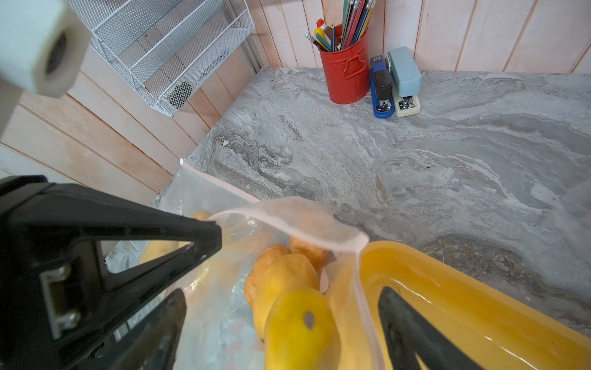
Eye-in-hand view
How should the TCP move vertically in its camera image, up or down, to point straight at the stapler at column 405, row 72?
up
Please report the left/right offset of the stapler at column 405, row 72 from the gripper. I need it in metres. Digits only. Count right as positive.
0.214
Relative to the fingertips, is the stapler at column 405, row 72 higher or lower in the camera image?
higher
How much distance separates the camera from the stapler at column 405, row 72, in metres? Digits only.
0.367
